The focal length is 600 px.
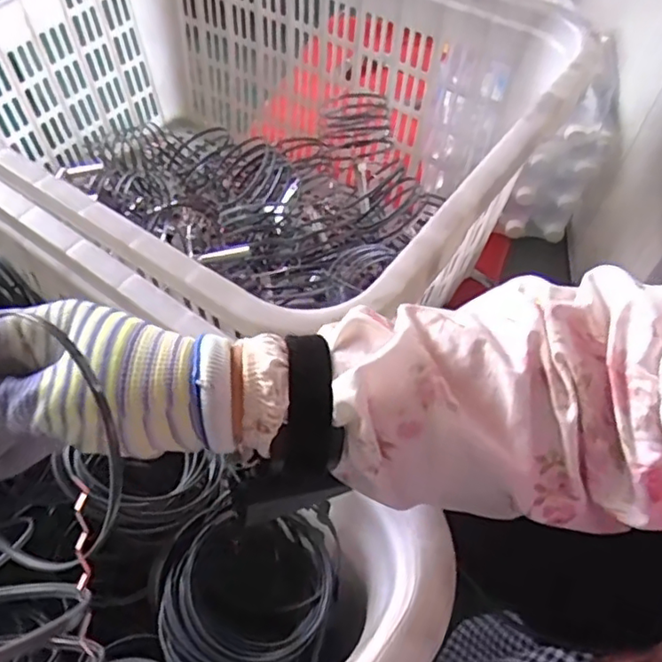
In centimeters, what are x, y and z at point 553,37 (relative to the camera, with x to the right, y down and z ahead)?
(26.8, -35.5, 76.4)

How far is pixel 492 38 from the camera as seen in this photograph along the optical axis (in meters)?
0.81

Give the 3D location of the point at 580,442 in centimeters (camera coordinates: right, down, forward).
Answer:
(12.0, 5.4, 29.5)

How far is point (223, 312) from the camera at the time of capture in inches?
19.37

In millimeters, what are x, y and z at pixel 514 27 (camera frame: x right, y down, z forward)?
(226, -376, 780)

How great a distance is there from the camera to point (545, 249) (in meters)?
1.09

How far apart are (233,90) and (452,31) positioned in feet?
1.49

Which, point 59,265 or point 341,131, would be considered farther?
point 341,131

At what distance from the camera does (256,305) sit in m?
0.48

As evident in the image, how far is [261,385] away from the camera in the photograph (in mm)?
274

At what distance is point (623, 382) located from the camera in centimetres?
28.6

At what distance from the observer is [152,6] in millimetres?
1050

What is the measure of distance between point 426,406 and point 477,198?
0.34 m

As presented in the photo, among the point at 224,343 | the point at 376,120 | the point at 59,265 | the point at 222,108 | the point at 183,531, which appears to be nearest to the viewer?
the point at 224,343

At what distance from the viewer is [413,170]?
1052mm

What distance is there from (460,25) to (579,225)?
0.41m

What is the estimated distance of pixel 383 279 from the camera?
0.52 meters

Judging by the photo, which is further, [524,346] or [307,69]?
[307,69]

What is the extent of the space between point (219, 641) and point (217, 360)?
27.7cm

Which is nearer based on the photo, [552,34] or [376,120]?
[552,34]

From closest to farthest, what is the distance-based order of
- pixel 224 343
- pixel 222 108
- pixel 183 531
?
pixel 224 343, pixel 183 531, pixel 222 108

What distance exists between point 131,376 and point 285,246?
0.62 metres

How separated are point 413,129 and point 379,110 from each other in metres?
0.08
